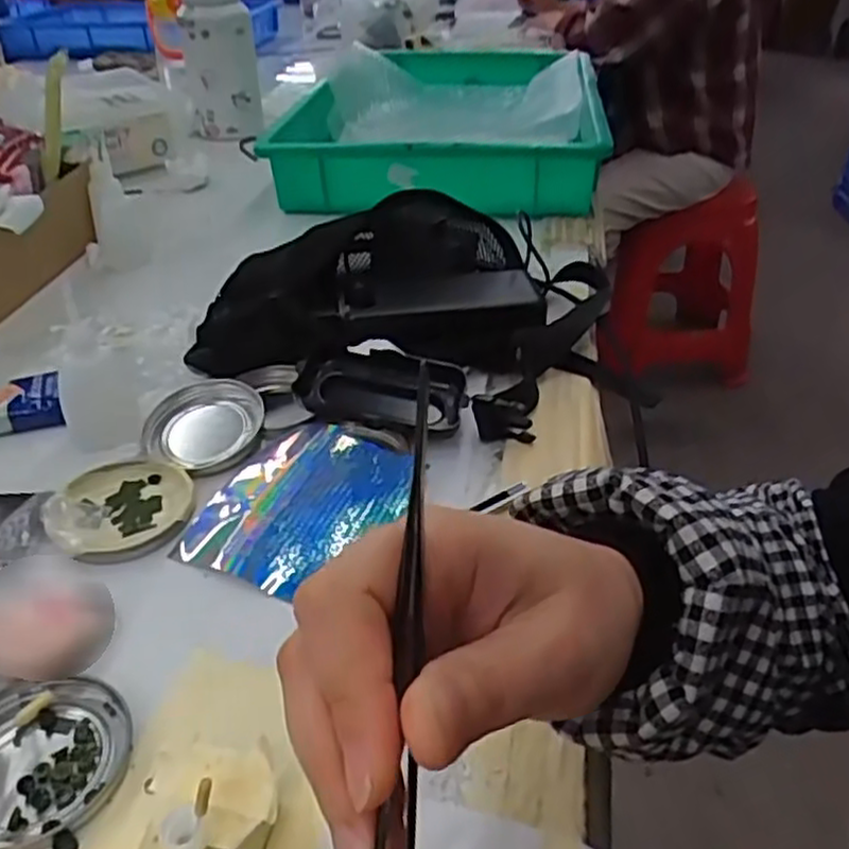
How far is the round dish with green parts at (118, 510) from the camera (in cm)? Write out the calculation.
Opposite edges: (43, 523), (194, 495)
Physical size ≈ 9.0 cm
Size in the image = √((194 − 43)² + (523 − 495)²) = 154 px
Focal length ≈ 790 px
Distance from the camera = focal length × physical size / size in the image = 790 × 9.0 / 154 = 46.2 cm
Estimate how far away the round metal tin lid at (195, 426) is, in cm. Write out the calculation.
Opposite edges: (143, 426), (262, 426)
Physical size ≈ 7.9 cm
Size in the image = 262 − 143 = 119 px
Distance from the camera = focal length × physical size / size in the image = 790 × 7.9 / 119 = 52.4 cm
